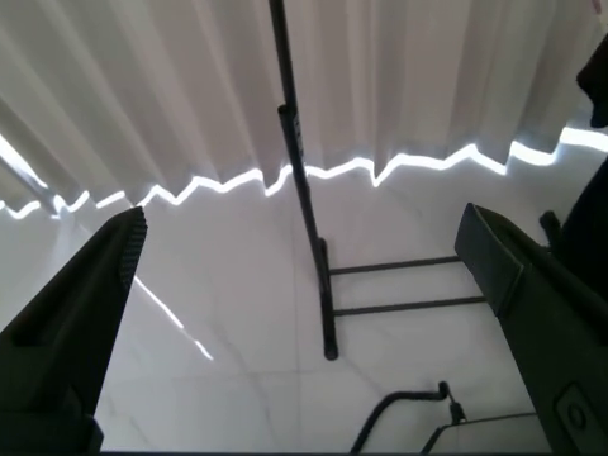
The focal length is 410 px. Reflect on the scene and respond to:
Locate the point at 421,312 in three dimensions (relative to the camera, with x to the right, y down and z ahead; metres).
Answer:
(0.349, 0.253, 1.270)

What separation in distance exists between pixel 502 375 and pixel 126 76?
4.487 ft

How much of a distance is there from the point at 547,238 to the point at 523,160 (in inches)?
13.15

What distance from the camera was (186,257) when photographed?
143.9cm

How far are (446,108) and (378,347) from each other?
2.643ft

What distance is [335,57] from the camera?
1236mm

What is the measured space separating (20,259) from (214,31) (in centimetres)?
115.3

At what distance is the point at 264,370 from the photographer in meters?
1.209

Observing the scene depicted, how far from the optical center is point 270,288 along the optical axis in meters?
1.351

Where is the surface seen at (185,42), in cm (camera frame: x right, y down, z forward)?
(-33.2, -52.2, 113.1)

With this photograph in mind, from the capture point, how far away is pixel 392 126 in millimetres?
1457

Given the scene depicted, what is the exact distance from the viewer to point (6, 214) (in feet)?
5.351

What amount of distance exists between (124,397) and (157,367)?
0.124 metres

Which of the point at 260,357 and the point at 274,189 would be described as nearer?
the point at 260,357

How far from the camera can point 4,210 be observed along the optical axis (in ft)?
5.378

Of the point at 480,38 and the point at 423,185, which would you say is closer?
the point at 480,38

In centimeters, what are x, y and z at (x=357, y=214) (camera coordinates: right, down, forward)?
(18.7, -4.7, 147.5)

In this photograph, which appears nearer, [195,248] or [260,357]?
[260,357]

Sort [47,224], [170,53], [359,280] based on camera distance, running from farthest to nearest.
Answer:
[47,224], [359,280], [170,53]

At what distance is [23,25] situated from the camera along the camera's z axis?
102.9 centimetres

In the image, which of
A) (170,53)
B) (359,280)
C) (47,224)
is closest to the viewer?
(170,53)

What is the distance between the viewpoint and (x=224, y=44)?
1.152 meters

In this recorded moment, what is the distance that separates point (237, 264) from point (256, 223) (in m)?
0.170
